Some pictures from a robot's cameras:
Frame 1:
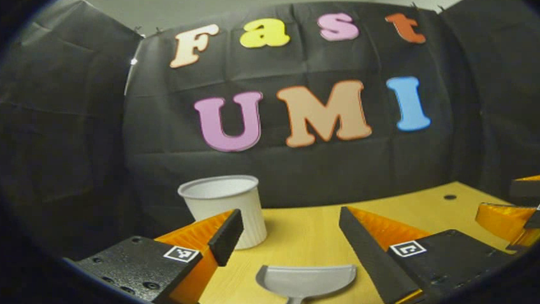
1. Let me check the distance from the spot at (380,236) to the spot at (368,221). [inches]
0.8
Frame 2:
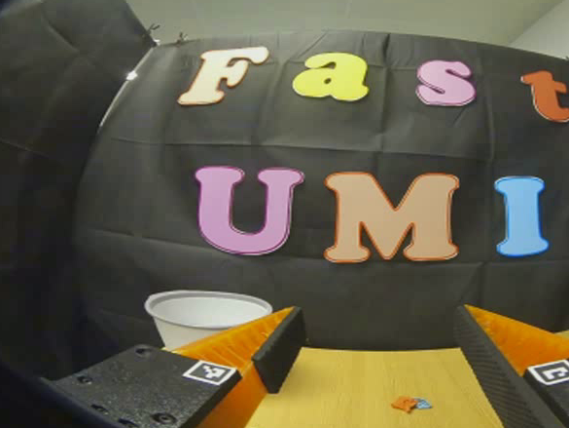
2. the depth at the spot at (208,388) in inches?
2.9
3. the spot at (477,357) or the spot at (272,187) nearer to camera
spot at (477,357)
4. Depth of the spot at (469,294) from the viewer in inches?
23.3
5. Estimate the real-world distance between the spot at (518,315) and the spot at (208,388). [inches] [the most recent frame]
30.4
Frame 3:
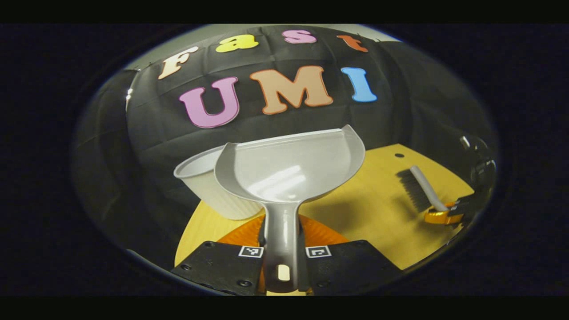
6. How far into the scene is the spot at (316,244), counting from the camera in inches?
3.1
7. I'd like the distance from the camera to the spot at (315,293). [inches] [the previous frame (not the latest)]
26.6
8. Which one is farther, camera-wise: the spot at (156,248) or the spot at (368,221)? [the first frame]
spot at (368,221)
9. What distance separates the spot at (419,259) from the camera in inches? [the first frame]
2.2
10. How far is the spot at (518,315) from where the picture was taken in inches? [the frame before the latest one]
21.6
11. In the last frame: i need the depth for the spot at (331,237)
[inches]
3.4
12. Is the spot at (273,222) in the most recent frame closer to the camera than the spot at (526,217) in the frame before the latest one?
Yep
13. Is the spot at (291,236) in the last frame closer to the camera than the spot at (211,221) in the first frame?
Yep
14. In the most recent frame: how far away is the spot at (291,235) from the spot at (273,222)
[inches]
0.8
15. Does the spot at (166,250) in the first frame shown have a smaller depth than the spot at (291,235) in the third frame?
Yep
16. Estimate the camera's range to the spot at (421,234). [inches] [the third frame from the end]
3.3
